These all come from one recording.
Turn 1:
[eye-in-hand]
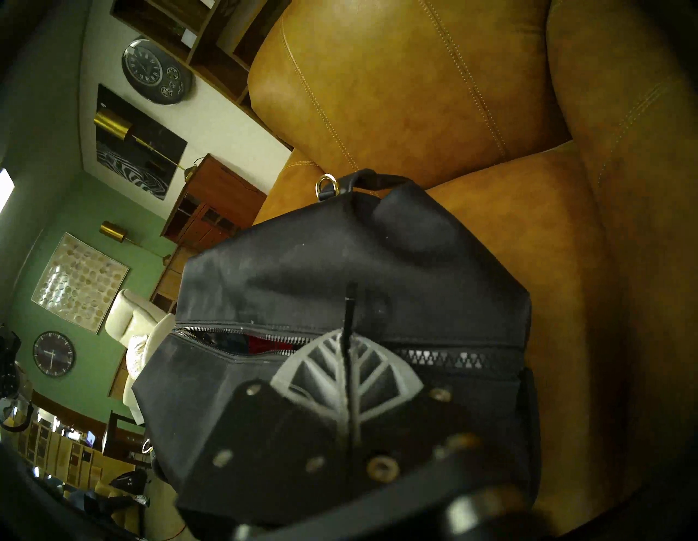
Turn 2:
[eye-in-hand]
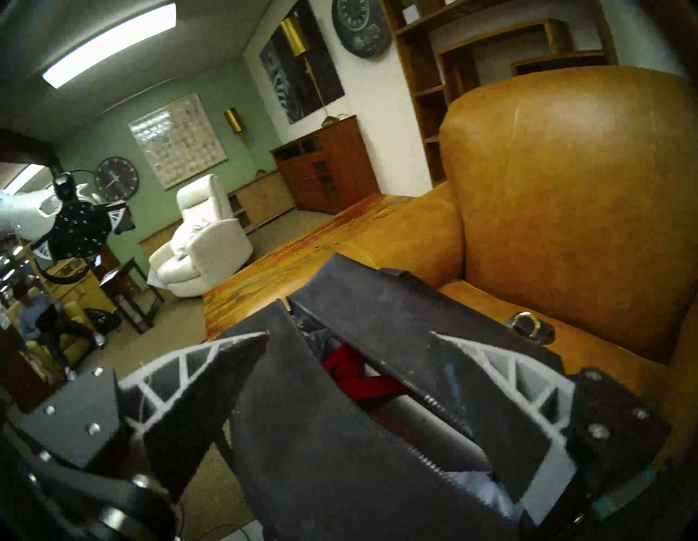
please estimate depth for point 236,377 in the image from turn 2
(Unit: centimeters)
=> 9 cm
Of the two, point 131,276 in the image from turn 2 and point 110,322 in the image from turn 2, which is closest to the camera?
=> point 110,322 in the image from turn 2
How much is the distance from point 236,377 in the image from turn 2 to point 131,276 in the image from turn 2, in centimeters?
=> 441 cm
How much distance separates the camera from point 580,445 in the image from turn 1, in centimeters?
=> 18 cm
